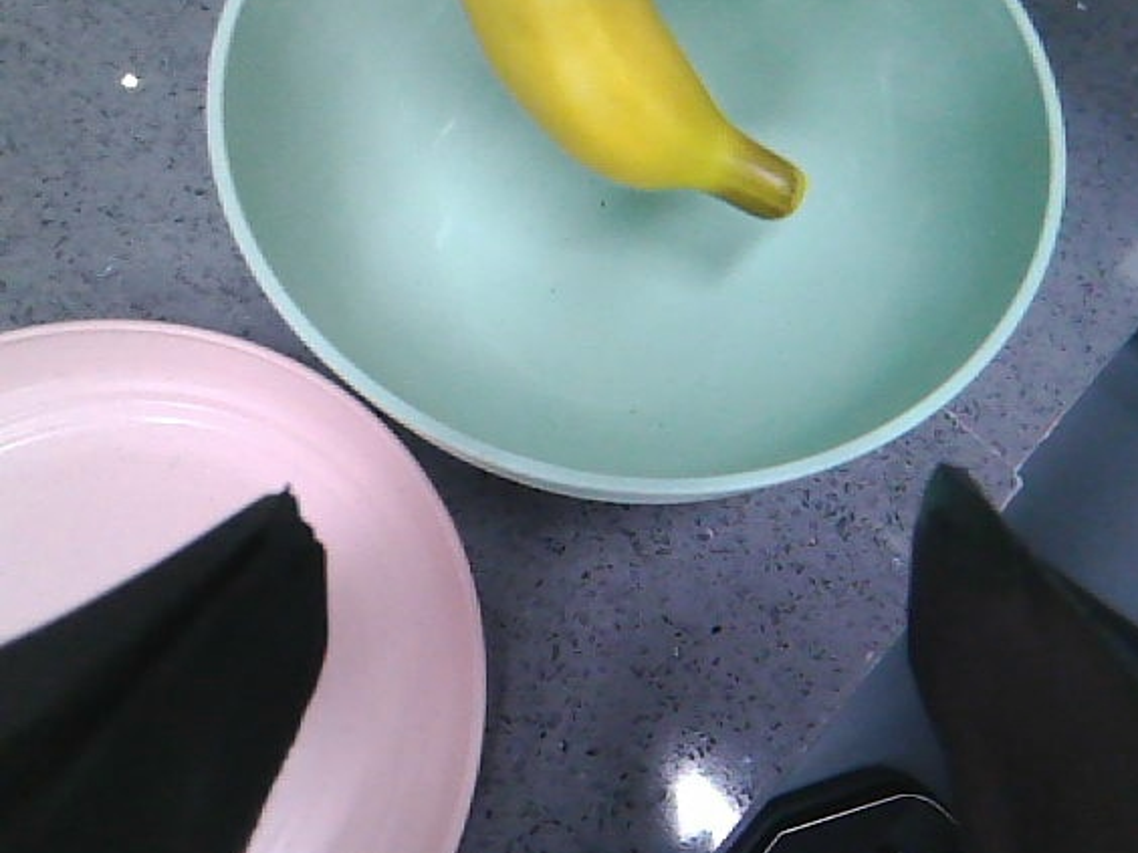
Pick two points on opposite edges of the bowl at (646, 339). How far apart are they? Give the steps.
Physical size: about 18.3 cm
Edge pixels: (224, 209), (1060, 209)
Apparent size = 1060 - 224 = 836 px
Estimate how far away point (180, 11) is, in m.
0.336
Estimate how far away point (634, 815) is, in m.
0.254
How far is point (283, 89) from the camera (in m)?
0.242
